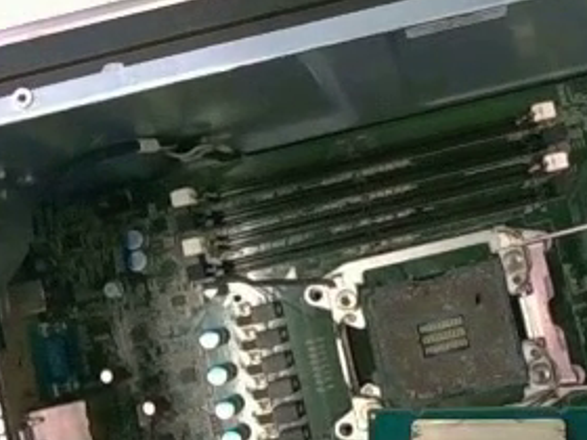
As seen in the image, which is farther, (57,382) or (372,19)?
(57,382)

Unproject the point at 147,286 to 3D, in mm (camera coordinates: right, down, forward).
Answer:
(-59, 27, 359)

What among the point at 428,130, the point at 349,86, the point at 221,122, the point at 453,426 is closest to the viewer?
the point at 453,426

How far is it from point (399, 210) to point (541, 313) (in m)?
0.071

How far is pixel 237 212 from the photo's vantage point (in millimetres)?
350

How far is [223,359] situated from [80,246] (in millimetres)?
77

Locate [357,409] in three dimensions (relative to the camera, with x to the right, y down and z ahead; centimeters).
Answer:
(2.6, 7.6, 33.4)

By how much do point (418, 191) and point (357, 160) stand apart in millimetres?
28

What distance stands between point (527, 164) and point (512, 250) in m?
0.036

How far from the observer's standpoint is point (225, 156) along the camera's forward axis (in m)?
0.352

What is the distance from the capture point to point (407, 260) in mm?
337

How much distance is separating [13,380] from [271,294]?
0.101 meters

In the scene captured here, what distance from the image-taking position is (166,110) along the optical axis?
0.911 feet

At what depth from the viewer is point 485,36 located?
0.253 m

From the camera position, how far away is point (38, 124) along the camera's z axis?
26.6cm

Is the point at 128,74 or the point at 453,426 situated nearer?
the point at 453,426

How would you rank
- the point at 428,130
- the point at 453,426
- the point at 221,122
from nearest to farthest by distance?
the point at 453,426 → the point at 221,122 → the point at 428,130

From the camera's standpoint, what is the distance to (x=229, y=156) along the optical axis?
352 mm

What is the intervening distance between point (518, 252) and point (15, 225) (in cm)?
18.7

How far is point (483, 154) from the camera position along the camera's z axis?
333mm

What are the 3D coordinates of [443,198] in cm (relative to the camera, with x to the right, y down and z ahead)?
(6.1, -0.9, 33.6)

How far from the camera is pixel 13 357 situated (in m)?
0.341

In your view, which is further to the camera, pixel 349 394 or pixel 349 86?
pixel 349 394
